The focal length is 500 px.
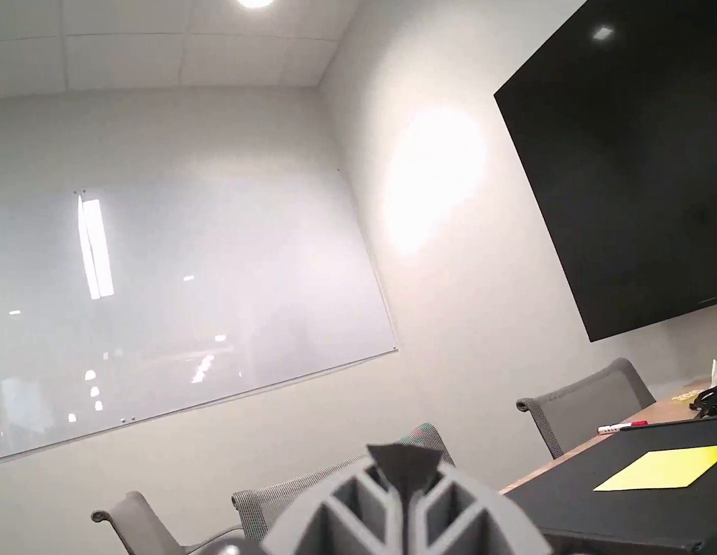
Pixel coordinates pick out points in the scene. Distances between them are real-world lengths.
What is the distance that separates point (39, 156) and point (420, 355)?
2251 millimetres

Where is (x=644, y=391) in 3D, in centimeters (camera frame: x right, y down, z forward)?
(82.5, 32.2, 132.6)

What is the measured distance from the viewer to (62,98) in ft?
8.762

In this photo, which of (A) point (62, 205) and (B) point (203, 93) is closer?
(A) point (62, 205)

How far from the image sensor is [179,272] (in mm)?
2596

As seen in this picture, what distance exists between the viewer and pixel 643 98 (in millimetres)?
1279

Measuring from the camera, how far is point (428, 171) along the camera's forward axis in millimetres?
2405

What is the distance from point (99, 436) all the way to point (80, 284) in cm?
72.9

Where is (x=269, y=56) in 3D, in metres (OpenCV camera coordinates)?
(-0.522, -1.289, 2.948)

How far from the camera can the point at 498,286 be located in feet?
6.859

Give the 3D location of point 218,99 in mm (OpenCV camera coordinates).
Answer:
(-839, -1066, 3037)

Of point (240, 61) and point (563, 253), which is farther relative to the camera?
point (240, 61)

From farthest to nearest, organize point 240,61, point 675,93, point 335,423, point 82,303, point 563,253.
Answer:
point 240,61 → point 335,423 → point 82,303 → point 563,253 → point 675,93

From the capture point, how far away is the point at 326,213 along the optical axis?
305.3 centimetres

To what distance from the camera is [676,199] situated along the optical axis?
1.244m

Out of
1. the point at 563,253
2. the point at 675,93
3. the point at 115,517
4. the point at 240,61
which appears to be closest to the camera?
the point at 675,93

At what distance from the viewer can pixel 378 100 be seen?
2.703 meters

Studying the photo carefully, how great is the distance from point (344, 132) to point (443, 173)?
3.306 ft

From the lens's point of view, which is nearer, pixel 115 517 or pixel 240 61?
pixel 115 517

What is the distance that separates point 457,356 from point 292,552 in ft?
8.018

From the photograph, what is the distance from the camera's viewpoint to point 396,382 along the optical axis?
9.283 feet

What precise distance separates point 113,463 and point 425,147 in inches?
80.62

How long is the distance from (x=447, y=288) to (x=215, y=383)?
4.053 ft
